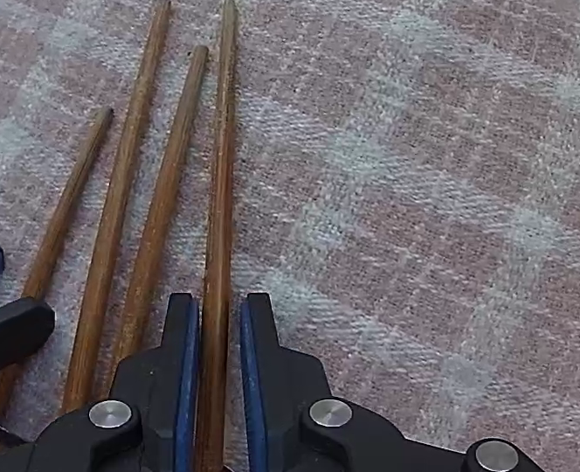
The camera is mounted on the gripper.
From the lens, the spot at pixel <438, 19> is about 13.4 cm away.
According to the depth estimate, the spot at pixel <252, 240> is 13.3 cm from the camera.
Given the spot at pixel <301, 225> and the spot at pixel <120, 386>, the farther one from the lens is the spot at pixel <301, 225>.
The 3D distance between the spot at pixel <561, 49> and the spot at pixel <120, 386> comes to 13.6 cm.
